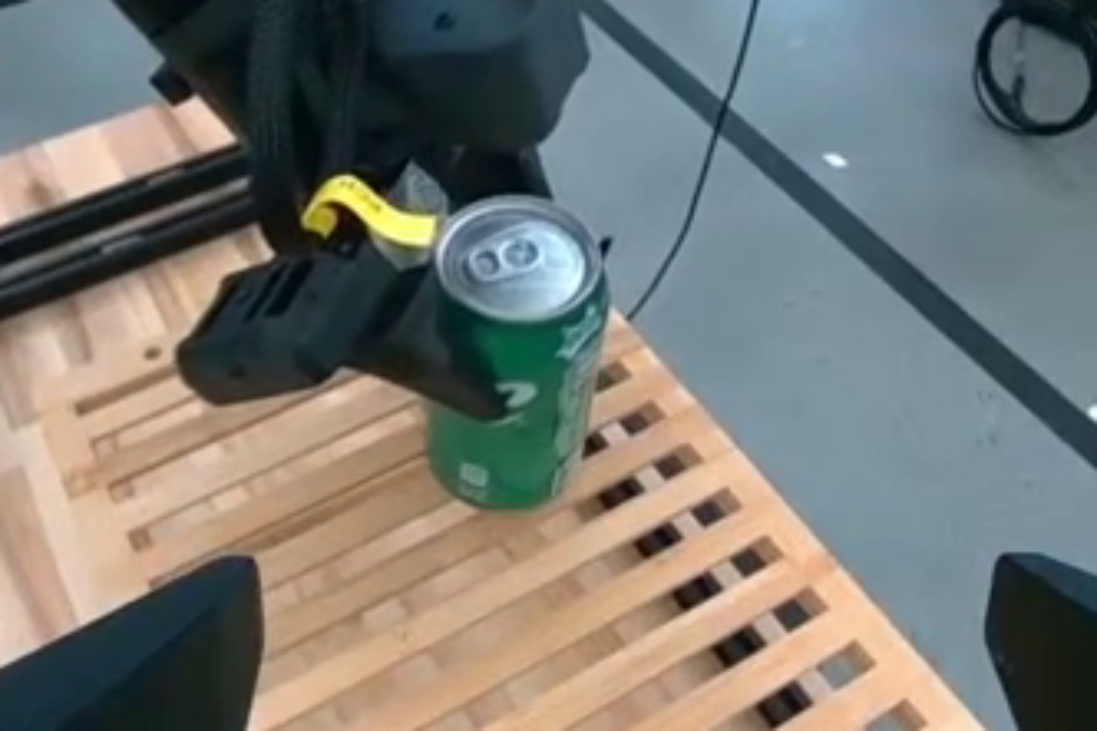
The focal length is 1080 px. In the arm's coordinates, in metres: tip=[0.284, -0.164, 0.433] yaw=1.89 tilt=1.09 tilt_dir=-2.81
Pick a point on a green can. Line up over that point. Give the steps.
Green can: at (517, 358)
Where the gripper would land: below the image
Offset right in the image ≈ -0.022 m
Offset up in the image ≈ 0.192 m
Image right, in the arm's axes = (cos(yaw), sin(yaw)) = (cos(1.89), sin(1.89)) = (-0.314, 0.949)
Image up, in the arm's axes = (-sin(yaw), cos(yaw)) = (-0.949, -0.314)
Move = offset right * image right + offset up * image up = -0.022 * (-0.314, 0.949) + 0.192 * (-0.949, -0.314) = (-0.175, -0.081) m
Target = tip + move = (0.284, -0.164) + (-0.175, -0.081) = (0.109, -0.245) m
Length of the move = sqrt((-0.175)^2 + (-0.081)^2) = 0.193 m
Lined up before moving (within 0.02 m)? 0.193 >= 0.02, so no
